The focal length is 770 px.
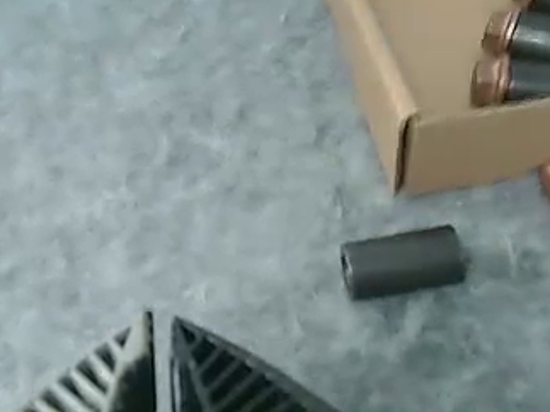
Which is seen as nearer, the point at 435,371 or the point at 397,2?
the point at 435,371

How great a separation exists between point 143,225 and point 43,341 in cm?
4.7

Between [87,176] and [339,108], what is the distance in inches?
3.46

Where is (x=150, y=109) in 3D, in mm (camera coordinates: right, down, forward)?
(-44, -34, 268)

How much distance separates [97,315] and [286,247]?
0.061 metres

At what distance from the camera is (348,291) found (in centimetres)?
22.4

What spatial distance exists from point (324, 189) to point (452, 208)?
1.54 inches

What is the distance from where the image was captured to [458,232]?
23.0 centimetres

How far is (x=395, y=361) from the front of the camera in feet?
0.695

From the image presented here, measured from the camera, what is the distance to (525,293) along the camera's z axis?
0.218 m

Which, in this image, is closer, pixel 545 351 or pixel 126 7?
pixel 545 351

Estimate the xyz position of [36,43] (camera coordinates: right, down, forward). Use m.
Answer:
(-0.091, -0.062, 0.290)

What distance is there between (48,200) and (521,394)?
156 millimetres

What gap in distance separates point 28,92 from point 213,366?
0.629 ft

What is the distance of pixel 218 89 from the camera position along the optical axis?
0.269 meters

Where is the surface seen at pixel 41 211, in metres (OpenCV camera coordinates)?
(-0.077, 0.002, 0.250)

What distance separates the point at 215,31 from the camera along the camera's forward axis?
28.3cm

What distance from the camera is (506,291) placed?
219mm

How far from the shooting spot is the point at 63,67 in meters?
0.282

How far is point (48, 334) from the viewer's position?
22.6cm
